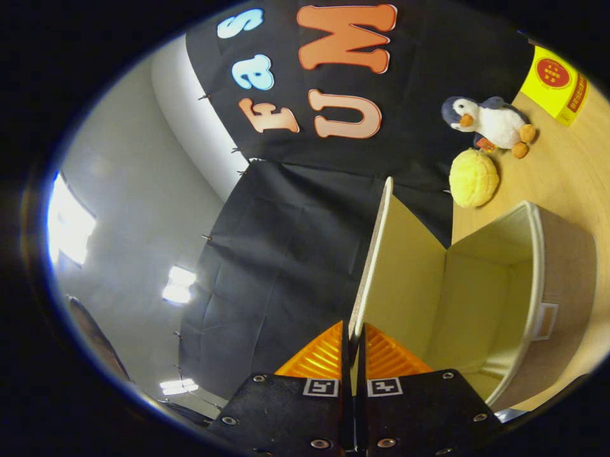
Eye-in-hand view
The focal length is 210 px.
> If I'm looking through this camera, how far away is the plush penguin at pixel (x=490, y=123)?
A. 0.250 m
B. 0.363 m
A. 0.250 m
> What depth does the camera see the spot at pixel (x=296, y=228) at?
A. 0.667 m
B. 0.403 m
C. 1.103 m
C. 1.103 m
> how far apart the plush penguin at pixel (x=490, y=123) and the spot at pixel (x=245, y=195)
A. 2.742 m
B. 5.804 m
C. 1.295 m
C. 1.295 m
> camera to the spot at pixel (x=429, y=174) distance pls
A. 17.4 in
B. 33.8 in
B. 33.8 in
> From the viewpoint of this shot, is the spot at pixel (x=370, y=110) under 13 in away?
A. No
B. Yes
A. No
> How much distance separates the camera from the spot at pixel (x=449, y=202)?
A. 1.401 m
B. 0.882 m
B. 0.882 m
